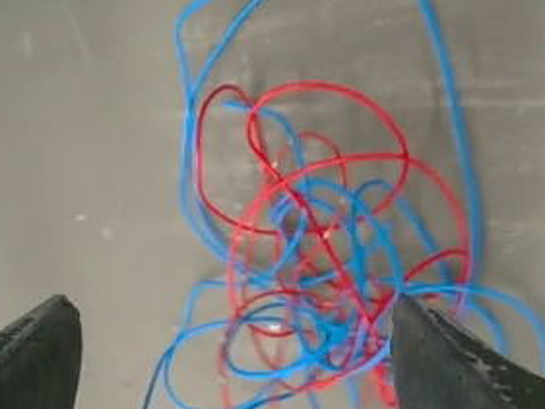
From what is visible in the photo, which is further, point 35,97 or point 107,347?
point 107,347

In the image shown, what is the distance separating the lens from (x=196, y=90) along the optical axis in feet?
1.051

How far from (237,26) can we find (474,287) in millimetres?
138

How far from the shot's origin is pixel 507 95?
0.871ft

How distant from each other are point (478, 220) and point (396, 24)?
3.09 inches

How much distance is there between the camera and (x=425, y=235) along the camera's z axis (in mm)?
297

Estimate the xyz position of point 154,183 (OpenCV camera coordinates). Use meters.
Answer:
(-0.054, -0.010, 0.348)

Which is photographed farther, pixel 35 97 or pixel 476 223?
pixel 35 97

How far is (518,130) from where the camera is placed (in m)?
0.268

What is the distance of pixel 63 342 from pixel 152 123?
21.5 centimetres

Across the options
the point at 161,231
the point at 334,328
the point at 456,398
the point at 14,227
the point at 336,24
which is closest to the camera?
the point at 456,398

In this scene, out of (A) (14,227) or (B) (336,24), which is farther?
(A) (14,227)

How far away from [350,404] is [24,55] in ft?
0.726

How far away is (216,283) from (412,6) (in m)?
0.154

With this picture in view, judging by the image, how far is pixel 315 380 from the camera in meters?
0.344

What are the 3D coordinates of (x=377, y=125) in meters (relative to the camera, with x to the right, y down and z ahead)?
(0.040, -0.030, 0.290)

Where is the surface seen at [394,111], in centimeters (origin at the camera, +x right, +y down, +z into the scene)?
(4.6, -3.5, 28.6)

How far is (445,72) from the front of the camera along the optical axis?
0.272 meters

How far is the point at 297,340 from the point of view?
34.2 centimetres

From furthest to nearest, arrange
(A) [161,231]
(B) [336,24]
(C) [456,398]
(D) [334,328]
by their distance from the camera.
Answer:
(A) [161,231]
(D) [334,328]
(B) [336,24]
(C) [456,398]

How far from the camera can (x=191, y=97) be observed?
0.323 metres

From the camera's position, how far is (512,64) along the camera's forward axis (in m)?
0.261

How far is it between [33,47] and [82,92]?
0.106 ft
